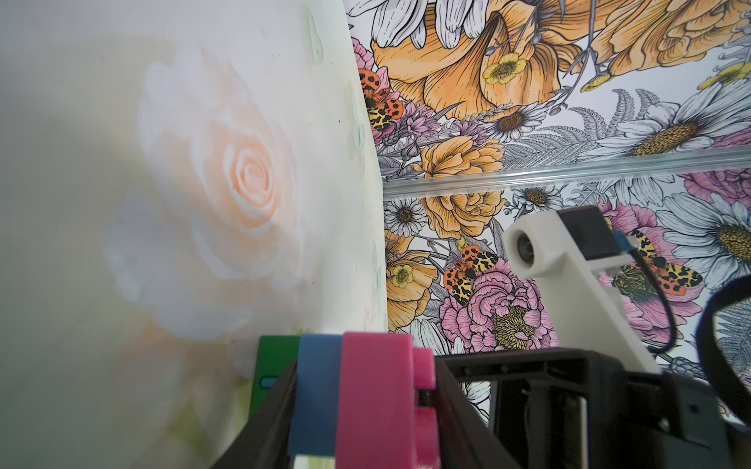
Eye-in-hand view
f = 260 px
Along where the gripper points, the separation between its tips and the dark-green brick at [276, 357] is 0.6 cm.
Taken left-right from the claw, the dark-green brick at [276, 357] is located 3.5 cm left.
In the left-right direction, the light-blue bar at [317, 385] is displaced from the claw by 1.4 cm left.
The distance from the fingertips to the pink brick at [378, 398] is 3.4 cm.
